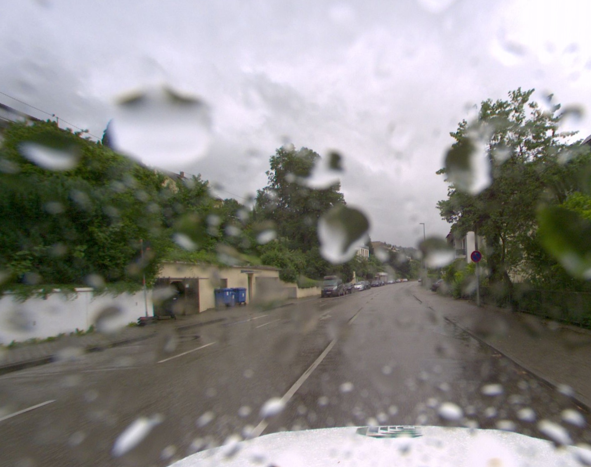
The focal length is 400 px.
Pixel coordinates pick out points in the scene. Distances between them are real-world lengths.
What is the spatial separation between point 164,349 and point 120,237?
776 centimetres

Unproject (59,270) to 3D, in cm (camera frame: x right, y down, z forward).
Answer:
(-740, 132, 1505)

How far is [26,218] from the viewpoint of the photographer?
46.7 feet

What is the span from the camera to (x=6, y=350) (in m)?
12.7

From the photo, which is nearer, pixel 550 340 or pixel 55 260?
pixel 550 340

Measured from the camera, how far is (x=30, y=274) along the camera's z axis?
13.9 m

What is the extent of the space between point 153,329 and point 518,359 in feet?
44.1

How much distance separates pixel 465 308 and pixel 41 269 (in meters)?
16.0

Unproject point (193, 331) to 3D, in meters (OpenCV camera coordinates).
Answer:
(-3.61, 3.68, 15.88)

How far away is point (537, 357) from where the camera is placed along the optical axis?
631cm

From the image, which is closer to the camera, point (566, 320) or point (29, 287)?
point (566, 320)

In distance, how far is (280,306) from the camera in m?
30.1

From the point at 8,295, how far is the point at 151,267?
6.69 meters

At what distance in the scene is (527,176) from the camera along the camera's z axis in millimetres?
10100

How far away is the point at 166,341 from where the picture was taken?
13.0m

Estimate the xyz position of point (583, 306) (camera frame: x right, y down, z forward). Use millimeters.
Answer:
(7091, 1733, 8492)

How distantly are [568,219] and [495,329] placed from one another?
3569mm

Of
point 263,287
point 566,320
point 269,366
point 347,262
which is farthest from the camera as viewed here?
point 347,262

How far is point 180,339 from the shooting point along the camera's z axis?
13067 mm

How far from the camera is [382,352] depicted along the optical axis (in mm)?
8012

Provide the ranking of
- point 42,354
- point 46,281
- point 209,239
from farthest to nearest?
point 209,239, point 46,281, point 42,354

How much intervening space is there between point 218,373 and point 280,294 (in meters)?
35.4

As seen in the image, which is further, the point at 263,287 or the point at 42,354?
the point at 263,287
